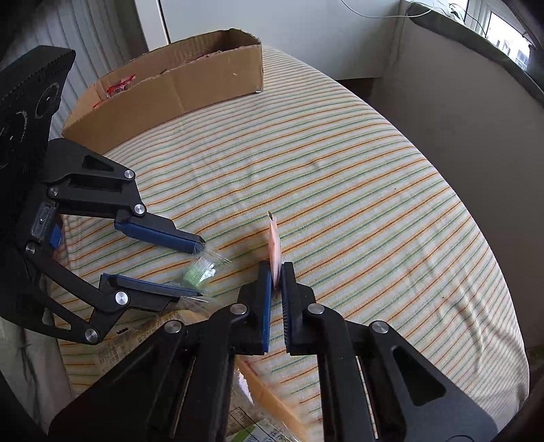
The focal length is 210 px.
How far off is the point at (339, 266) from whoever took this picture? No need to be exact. Maybe 12 cm.
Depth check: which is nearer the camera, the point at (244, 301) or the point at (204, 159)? the point at (244, 301)
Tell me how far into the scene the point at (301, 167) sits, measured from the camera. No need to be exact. 16 cm from the camera.
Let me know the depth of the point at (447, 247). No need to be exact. It's about 12 cm away.
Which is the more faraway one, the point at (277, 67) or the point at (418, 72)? The point at (418, 72) is deeper.
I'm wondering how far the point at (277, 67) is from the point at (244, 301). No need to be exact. Around 32 cm, point to point.
